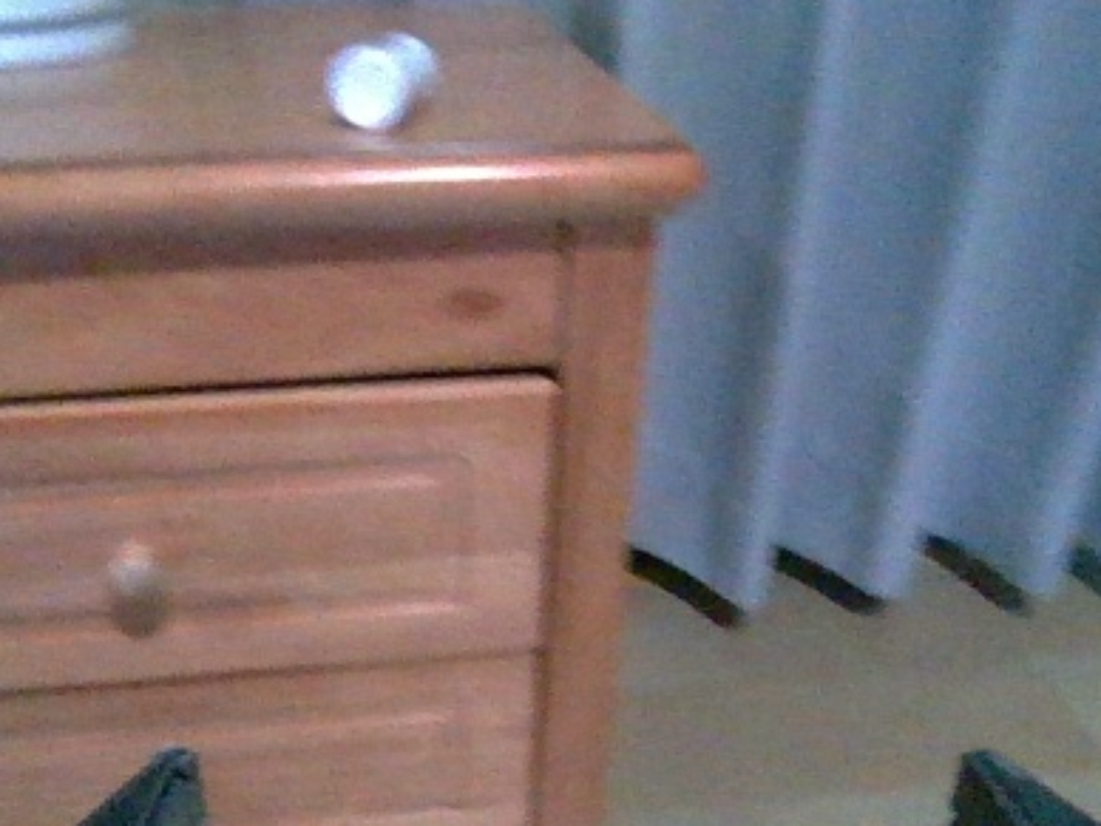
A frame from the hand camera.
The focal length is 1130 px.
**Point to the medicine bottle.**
<375, 80>

